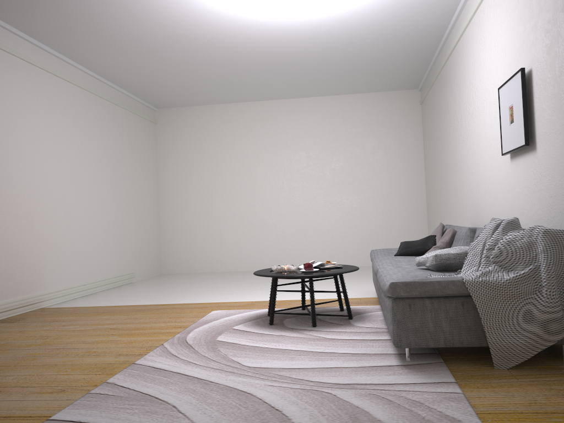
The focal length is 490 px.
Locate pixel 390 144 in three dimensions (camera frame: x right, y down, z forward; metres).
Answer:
(1.65, -1.26, 9.01)

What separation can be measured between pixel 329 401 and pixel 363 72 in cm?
639

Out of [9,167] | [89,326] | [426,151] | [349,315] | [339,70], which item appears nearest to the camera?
[349,315]

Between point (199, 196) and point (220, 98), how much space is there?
190 centimetres

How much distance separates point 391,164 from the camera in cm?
901

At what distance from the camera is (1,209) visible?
521 cm

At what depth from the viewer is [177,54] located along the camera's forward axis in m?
6.56

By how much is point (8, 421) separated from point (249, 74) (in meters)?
6.20

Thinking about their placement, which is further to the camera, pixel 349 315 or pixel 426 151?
pixel 426 151

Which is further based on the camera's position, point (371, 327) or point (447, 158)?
point (447, 158)

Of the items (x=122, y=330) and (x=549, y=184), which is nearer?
(x=549, y=184)

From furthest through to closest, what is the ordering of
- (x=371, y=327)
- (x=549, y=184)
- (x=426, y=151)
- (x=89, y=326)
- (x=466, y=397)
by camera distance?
(x=426, y=151), (x=89, y=326), (x=371, y=327), (x=549, y=184), (x=466, y=397)

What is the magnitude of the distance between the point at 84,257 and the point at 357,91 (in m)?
5.38

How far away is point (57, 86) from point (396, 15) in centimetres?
436

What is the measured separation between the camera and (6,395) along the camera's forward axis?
2.66m

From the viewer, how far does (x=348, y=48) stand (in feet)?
21.8

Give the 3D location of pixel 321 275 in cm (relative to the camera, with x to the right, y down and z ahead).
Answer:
(16, 51, 391)

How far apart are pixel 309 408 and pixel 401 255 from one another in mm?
3041

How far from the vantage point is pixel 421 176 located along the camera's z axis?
8.95m

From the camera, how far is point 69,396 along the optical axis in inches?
102

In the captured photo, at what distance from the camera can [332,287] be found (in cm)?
643

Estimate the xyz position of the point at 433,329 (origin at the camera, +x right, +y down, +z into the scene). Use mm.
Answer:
(766, 678, 2827)

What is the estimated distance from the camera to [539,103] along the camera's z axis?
3.44 metres
